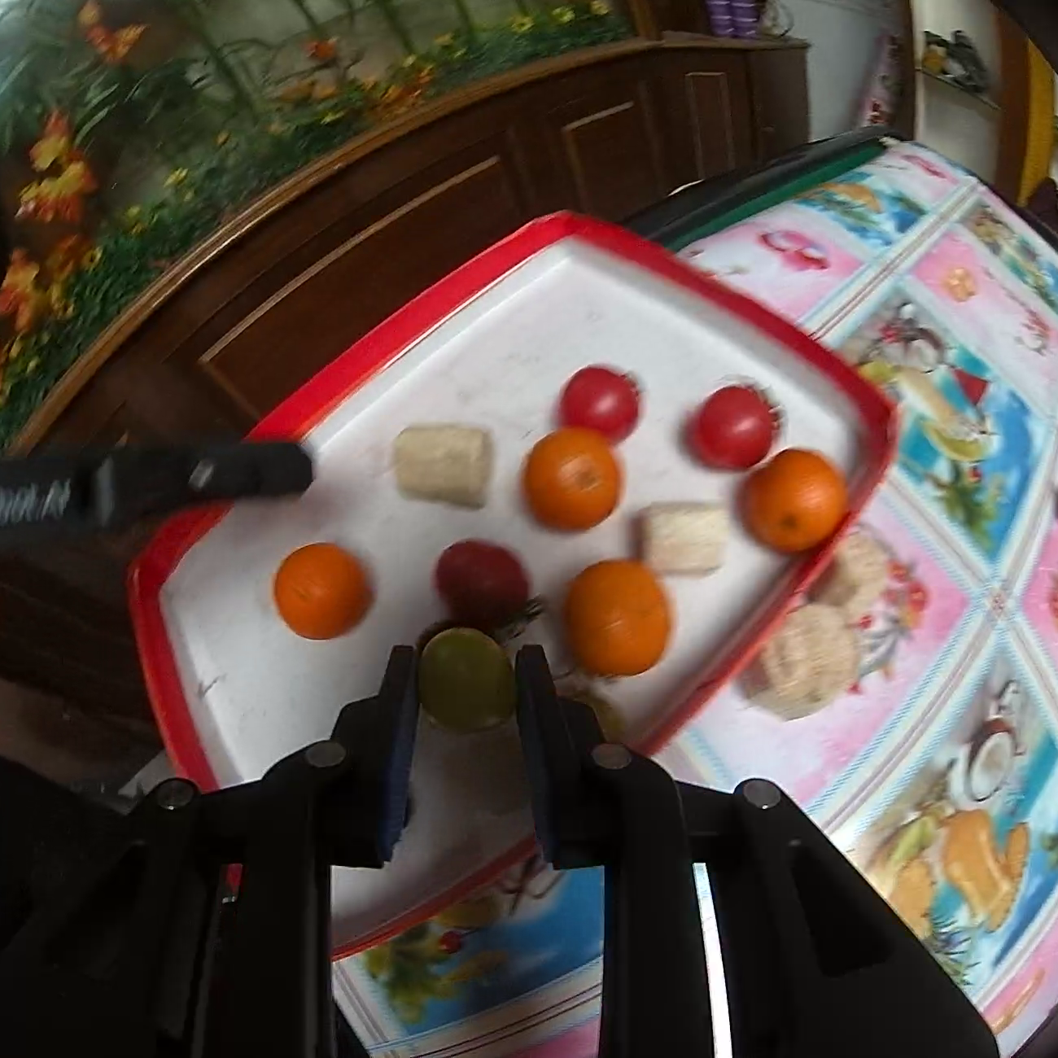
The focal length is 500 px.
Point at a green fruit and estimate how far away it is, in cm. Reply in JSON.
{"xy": [467, 678], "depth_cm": 11.1}
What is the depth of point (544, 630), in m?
0.16
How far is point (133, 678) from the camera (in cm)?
96.2
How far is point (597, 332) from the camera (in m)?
0.21
